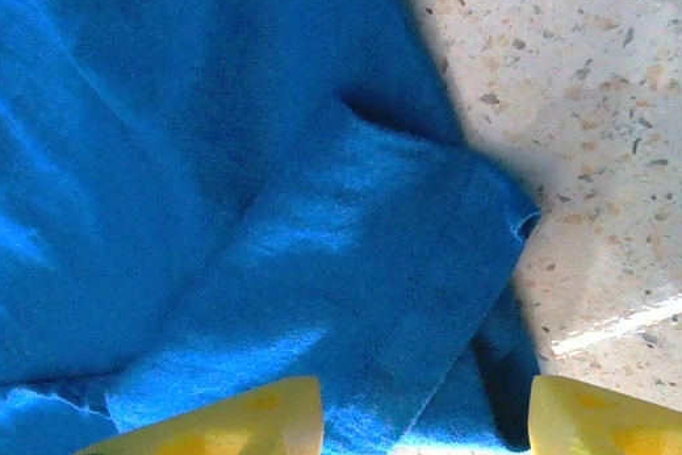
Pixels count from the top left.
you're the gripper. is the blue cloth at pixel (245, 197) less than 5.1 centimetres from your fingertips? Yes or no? No
